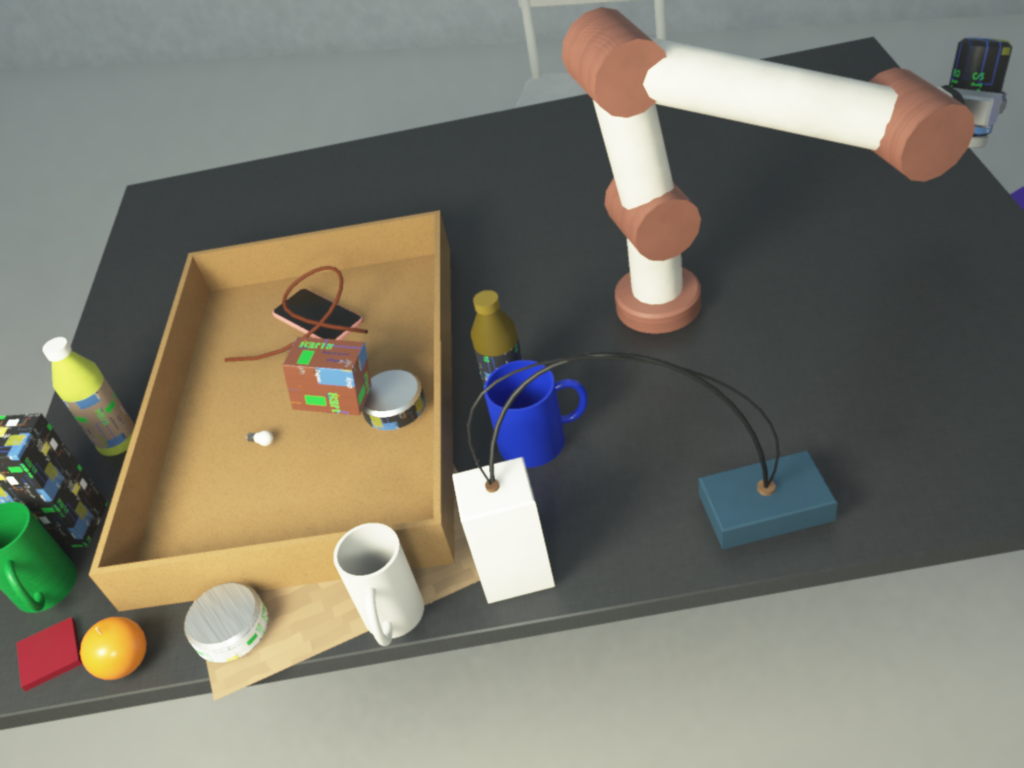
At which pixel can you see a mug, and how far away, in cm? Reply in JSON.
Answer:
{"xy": [381, 587], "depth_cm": 97.5}

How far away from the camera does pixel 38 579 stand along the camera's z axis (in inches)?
43.86

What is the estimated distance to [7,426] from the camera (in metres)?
1.123

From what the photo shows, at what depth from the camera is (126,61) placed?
462.3cm

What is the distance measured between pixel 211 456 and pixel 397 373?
27.0cm

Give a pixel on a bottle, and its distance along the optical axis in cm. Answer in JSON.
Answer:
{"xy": [89, 398], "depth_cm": 124.4}

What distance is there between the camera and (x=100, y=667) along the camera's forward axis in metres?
1.020

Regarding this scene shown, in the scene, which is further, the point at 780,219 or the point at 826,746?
the point at 826,746

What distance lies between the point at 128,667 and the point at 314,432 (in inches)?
14.71

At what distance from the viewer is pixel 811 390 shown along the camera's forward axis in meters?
1.192

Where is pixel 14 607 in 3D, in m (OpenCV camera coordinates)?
(-0.596, 0.268, 1.154)

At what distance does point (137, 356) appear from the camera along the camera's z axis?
146.1cm

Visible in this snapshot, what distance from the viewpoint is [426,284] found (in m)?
1.466

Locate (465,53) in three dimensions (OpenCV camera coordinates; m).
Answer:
(-0.200, -1.419, 4.131)

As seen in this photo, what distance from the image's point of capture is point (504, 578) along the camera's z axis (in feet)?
3.353

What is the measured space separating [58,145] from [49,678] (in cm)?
364.8

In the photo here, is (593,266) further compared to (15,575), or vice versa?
(593,266)

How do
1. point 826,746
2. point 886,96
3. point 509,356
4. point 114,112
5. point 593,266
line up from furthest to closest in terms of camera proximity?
point 114,112
point 826,746
point 593,266
point 509,356
point 886,96

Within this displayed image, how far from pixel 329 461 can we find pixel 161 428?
246 mm
